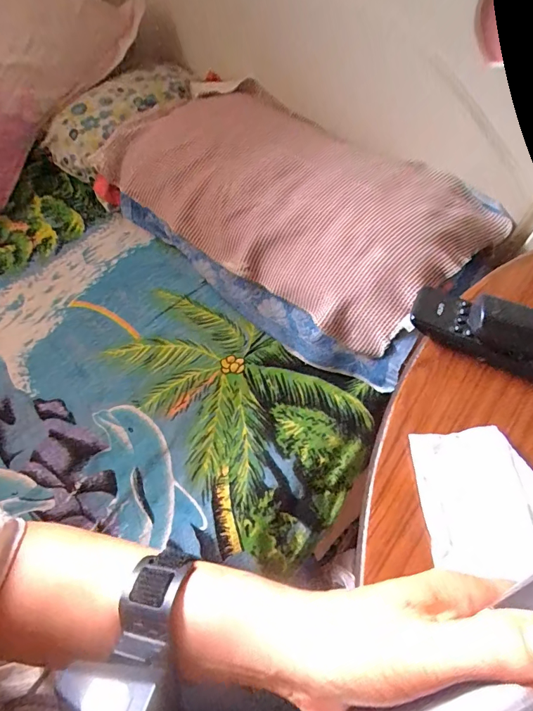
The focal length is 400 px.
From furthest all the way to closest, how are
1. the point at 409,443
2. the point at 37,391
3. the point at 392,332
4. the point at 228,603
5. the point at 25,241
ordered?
1. the point at 25,241
2. the point at 37,391
3. the point at 392,332
4. the point at 409,443
5. the point at 228,603

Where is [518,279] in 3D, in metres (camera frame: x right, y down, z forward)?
(0.262, -0.079, 0.420)

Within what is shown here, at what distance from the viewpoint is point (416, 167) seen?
67.6cm

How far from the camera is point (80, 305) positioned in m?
0.715

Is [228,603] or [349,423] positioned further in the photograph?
[349,423]

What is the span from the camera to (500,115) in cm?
100.8

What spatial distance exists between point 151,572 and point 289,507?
0.351m

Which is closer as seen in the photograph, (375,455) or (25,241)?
(375,455)

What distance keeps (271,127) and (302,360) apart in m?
0.506

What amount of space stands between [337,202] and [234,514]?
49.2 cm

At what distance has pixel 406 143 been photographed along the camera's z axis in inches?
63.56

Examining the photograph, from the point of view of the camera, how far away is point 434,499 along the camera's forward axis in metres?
0.295

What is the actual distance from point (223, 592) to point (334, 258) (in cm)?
51.3

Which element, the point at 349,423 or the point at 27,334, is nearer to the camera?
the point at 349,423

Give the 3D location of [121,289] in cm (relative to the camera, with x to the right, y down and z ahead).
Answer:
(-26.6, -12.0, 74.0)

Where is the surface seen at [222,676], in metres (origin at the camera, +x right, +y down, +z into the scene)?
(-0.024, 0.173, 0.217)

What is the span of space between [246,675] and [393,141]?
185.7 centimetres

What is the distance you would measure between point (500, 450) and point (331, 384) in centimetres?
34.2

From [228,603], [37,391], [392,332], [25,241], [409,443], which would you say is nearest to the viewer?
[228,603]

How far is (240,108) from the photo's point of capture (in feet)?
2.706

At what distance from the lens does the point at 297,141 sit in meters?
0.827

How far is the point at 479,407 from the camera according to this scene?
0.341 metres

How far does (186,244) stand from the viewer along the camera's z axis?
72.5cm
